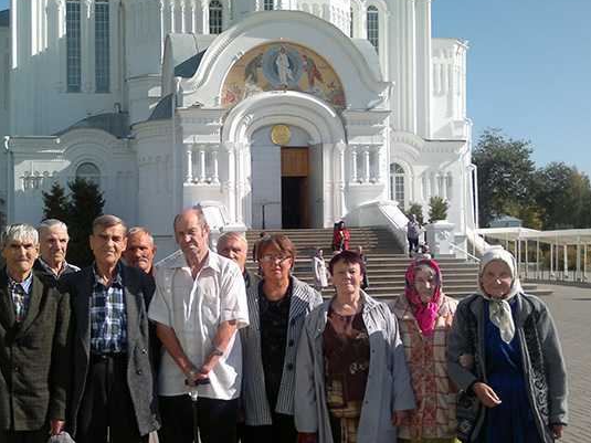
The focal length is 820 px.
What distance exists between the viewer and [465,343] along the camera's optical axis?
499 cm

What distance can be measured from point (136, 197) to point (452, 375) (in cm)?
2608

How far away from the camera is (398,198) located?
33133mm

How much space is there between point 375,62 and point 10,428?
22.9 m

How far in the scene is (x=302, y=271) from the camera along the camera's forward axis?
21.8m

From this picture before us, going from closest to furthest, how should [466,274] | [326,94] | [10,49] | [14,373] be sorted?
1. [14,373]
2. [466,274]
3. [326,94]
4. [10,49]

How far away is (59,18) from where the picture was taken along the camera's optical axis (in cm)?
3196

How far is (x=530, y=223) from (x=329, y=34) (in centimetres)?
4472

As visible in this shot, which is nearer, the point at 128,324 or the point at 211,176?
the point at 128,324

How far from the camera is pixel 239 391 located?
5.09 meters

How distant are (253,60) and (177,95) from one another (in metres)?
2.60

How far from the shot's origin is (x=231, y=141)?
25.2 meters

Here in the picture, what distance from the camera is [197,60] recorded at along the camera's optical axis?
26.6m

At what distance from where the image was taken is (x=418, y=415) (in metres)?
5.07

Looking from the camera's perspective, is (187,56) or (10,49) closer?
(187,56)

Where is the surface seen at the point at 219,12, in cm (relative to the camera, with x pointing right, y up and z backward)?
(-291, 796, -3148)

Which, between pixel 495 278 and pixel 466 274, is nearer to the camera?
pixel 495 278

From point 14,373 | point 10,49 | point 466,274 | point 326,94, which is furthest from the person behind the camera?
point 10,49

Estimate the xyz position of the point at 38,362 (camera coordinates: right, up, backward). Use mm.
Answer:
(-1527, -839, -4780)

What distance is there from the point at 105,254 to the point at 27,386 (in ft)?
2.97

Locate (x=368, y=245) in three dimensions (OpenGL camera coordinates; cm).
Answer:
(211, -71, -2404)

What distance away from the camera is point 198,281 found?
16.5ft

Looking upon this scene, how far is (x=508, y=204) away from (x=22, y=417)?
70.7m
